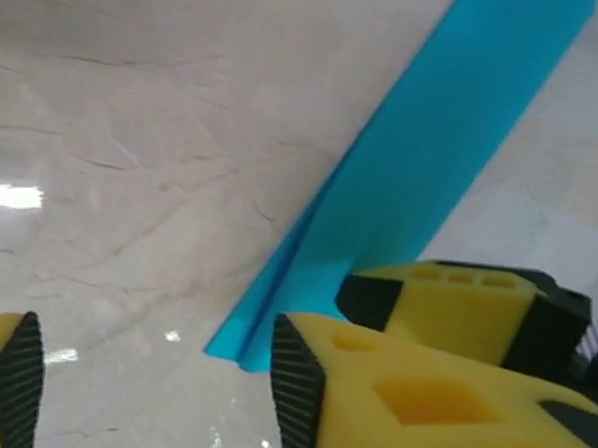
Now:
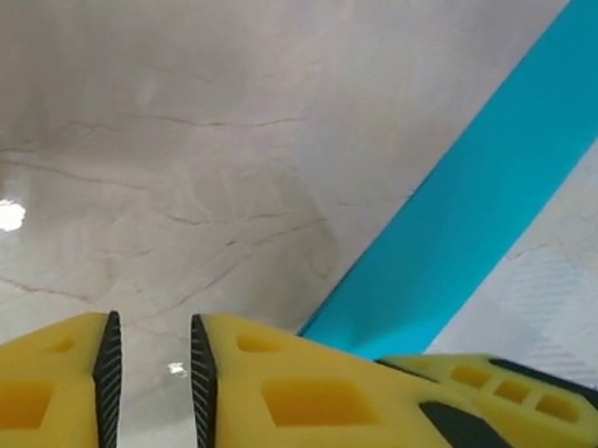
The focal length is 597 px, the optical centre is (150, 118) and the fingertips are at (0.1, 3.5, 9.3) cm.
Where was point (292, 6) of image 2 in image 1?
out of view
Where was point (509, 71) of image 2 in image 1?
[452, 0]
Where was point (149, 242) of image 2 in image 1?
[72, 190]
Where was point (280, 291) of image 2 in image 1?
[223, 237]
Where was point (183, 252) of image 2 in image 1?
[113, 199]
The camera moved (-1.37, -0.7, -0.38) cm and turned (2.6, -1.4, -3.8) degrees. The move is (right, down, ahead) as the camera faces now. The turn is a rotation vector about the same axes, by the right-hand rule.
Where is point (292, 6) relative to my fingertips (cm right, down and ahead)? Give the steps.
Match in image 1: out of view, so can't triangulate
Depth: about 11.9 cm
Right of the camera = (x - centre x) * depth / focal length = (292 - 150) * 11.9 / 597 = 2.8 cm
Down from the camera = (y - centre y) * depth / focal length = (6 - 118) * 11.9 / 597 = -2.2 cm
Offset = (right, down, depth) - fingertips = (2.8, -2.2, 11.9) - (0.1, 3.5, 9.3) = (2.7, -5.7, 2.6) cm
Between the fingers? no
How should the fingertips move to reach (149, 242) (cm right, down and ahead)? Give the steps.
Match in image 1: (72, 190)
Lens distortion: small
Corrected for the turn = (72, 190) rotated by (-2.6, 1.4, 3.8) degrees = (81, 212)
Disparity in x = 81 - 149 = -68 px
Pixels from centre = 81 - 150 = -69 px
Depth = (focal length * move right - pixels from centre * move ahead) / disparity = (597 * (-1.37) - (-69) * (-0.38)) / (-68) = (-817.89 - 26.22) / (-68) = -844.11 / (-68) = 12.4 cm
Right of the camera = (x - centre x) * depth / focal length = (149 - 150) * 12.4 / 597 = 0.0 cm
Down from the camera = (y - centre y) * depth / focal length = (242 - 118) * 12.4 / 597 = 2.6 cm
Offset = (right, down, depth) - fingertips = (0.0, 2.6, 12.4) - (0.1, 3.5, 9.3) = (-0.1, -0.9, 3.1) cm
Between the fingers? no
